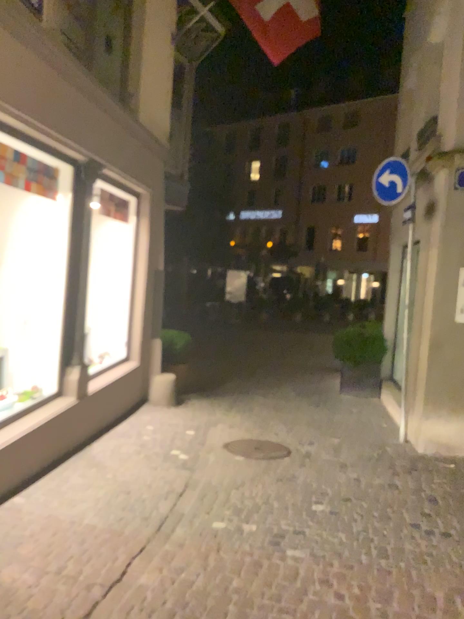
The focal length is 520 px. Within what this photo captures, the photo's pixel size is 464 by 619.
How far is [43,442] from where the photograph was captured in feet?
14.4

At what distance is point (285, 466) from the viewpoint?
4.87 meters

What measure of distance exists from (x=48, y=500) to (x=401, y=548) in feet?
8.15

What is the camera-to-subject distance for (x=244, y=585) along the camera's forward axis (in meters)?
2.90

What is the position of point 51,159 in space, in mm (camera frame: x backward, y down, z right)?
(-4312, -1179, -1486)

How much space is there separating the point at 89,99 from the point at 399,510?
4338 millimetres

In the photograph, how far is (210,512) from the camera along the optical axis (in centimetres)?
383

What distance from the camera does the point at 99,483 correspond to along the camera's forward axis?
4.25 metres

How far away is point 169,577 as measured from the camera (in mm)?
2941

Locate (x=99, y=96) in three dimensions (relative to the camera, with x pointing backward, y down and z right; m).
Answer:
(-4.99, -1.96, -1.26)

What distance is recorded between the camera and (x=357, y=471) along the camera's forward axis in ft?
15.8

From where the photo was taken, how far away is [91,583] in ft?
9.30

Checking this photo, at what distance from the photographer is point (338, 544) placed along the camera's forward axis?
3.44 metres

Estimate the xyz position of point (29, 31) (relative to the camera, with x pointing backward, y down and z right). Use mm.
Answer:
(-3461, -1794, -1337)
